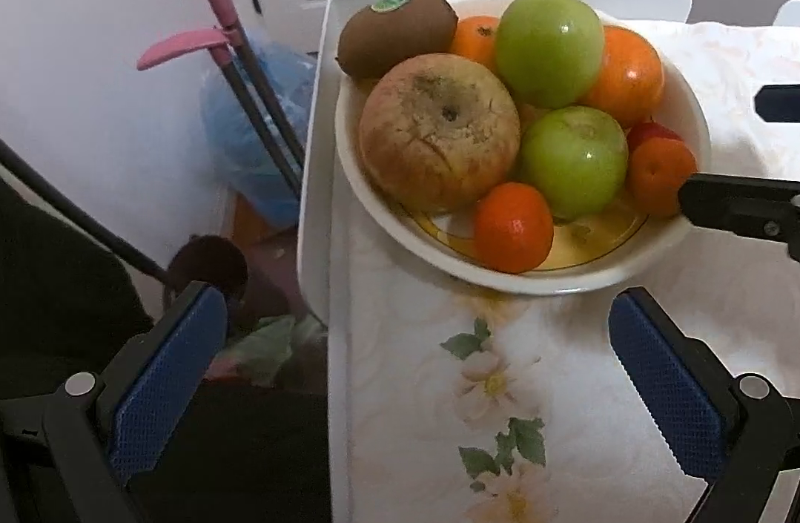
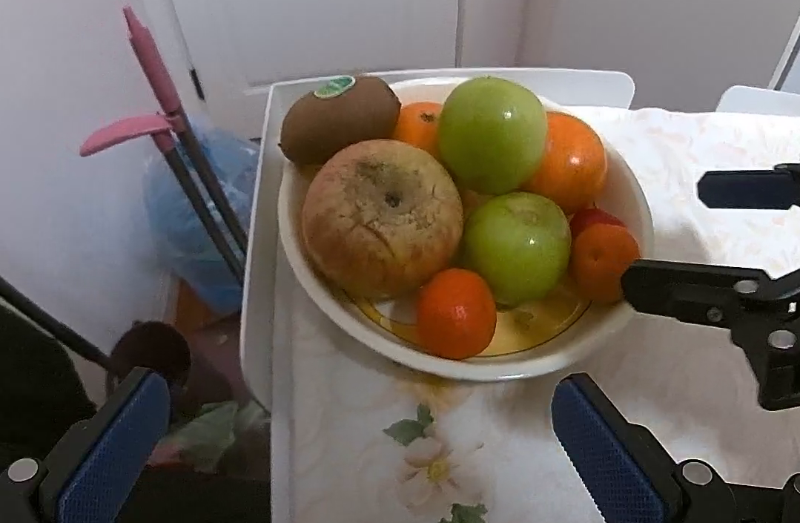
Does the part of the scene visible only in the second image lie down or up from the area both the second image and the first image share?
up
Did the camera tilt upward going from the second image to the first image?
no
